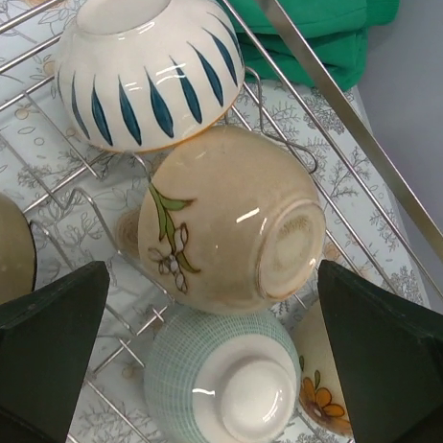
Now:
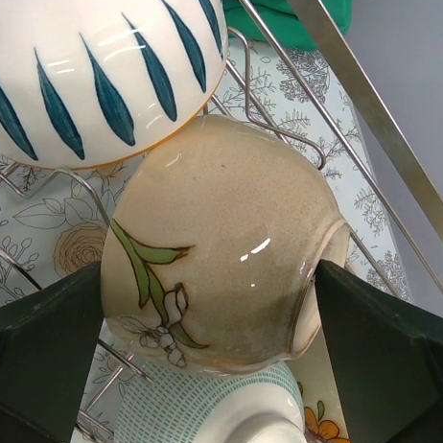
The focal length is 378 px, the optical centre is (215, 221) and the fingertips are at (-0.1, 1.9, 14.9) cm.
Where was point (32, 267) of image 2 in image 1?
[99, 236]
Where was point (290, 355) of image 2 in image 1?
[261, 293]
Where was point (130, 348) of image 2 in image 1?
[154, 278]
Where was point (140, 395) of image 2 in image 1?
[166, 334]
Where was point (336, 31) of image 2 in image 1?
[321, 71]
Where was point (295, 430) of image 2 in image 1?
[284, 371]
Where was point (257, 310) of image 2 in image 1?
[232, 247]
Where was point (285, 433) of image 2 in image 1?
[274, 371]
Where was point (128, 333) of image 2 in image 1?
[151, 262]
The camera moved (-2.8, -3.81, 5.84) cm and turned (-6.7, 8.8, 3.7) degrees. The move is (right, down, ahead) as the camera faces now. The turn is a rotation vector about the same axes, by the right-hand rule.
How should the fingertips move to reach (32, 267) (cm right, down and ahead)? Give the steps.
Match in image 1: (99, 236)
Lens distortion: small
Without the rotation = (99, 236) rotated by (6.7, -8.8, -3.7) degrees = (31, 201)
Disparity in y = 201 - 267 = -66 px
Pixels from centre = 201 - 221 = -20 px
Depth = (focal length × move down - pixels from centre × move ahead) / disparity = (378 × (-3.81) - (-20) × 5.84) / (-66) = (-1440.18 - (-116.8)) / (-66) = -1323.38 / (-66) = 20.1 cm
Right of the camera = (x - centre x) × depth / focal length = (32 - 215) × 20.1 / 378 = -9.7 cm
Down from the camera = (y - centre y) × depth / focal length = (267 - 221) × 20.1 / 378 = 2.4 cm
Offset = (right, down, depth) - fingertips = (-9.7, 2.4, 20.1) - (-0.1, 1.9, 14.9) = (-9.6, 0.5, 5.2) cm
Would the fingertips close on that exact spot? no
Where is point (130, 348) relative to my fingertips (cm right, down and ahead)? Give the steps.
Match in image 1: (154, 278)
Lens distortion: small
Without the rotation = (154, 278) rotated by (6.7, -8.8, -3.7) degrees = (96, 240)
Disparity in y = 240 - 348 = -108 px
Pixels from centre = 240 - 221 = 19 px
Depth = (focal length × move down - pixels from centre × move ahead) / disparity = (378 × (-3.81) - 19 × 5.84) / (-108) = (-1440.18 - 110.96) / (-108) = -1551.14 / (-108) = 14.4 cm
Right of the camera = (x - centre x) × depth / focal length = (130 - 215) × 14.4 / 378 = -3.2 cm
Down from the camera = (y - centre y) × depth / focal length = (348 - 221) × 14.4 / 378 = 4.8 cm
Offset = (right, down, depth) - fingertips = (-3.2, 4.8, 14.4) - (-0.1, 1.9, 14.9) = (-3.1, 2.9, -0.5) cm
Would the fingertips close on that exact spot? maybe
